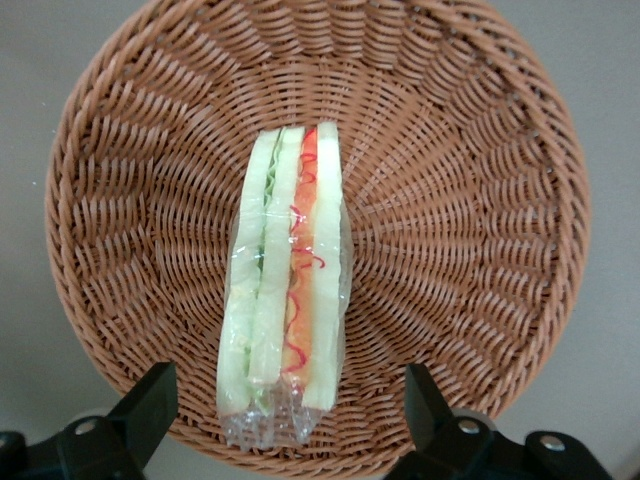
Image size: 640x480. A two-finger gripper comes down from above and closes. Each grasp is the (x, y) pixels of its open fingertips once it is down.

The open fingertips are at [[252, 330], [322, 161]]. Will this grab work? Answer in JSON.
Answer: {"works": false, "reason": "finger_hits_object"}

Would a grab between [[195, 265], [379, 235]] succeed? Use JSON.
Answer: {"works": true}

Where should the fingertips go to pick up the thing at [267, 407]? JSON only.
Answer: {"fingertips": [[208, 316], [362, 303]]}

